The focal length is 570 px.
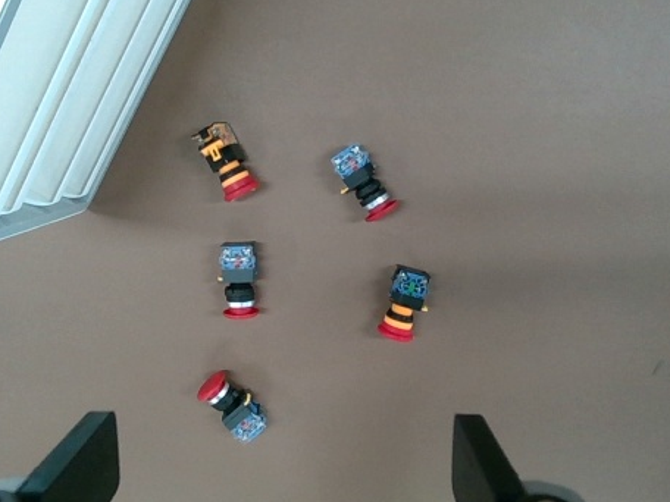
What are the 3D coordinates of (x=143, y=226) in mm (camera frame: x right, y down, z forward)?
(-205, -26, 603)

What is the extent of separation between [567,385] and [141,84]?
0.566m

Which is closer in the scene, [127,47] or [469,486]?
[469,486]

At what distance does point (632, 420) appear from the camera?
0.667 m

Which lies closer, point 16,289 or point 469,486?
point 469,486

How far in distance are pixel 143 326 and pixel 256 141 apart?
239mm

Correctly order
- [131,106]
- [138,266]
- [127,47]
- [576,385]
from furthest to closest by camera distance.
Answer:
[576,385] > [138,266] > [131,106] > [127,47]

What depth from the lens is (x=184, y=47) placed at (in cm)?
56.7

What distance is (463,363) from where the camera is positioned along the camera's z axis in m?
0.646

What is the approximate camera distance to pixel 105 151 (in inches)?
22.01

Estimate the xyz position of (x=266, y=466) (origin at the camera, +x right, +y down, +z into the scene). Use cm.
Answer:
(-8.0, 24.9, 66.5)

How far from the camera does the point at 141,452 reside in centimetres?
65.6

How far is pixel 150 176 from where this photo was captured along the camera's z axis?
0.592 meters

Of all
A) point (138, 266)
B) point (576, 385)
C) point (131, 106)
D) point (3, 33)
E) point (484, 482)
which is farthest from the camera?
point (576, 385)

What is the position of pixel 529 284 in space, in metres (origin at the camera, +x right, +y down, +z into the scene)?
(0.213, 0.036, 0.629)

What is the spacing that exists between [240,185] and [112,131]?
5.35 inches

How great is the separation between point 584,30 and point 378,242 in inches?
11.89

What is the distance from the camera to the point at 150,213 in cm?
60.0

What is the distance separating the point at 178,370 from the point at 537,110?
1.570ft

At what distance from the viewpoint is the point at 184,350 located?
2.076 feet

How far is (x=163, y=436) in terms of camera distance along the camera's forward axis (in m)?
0.653

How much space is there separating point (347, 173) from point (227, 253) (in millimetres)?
149
